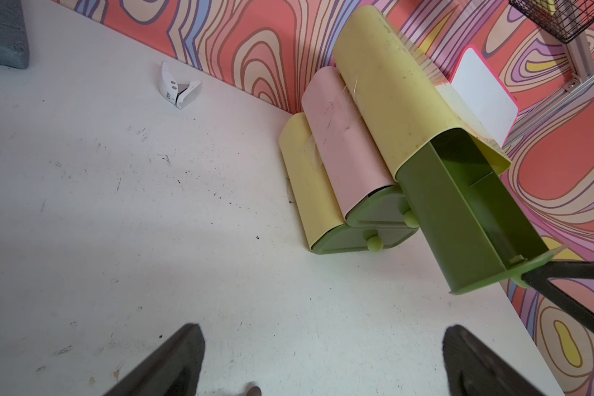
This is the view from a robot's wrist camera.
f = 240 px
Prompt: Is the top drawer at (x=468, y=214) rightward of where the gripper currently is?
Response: Yes.

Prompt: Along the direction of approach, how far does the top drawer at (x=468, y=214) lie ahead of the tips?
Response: 9.3 cm.

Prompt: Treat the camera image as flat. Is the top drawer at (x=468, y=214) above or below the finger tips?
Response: Above.

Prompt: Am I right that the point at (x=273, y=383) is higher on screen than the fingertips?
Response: No.

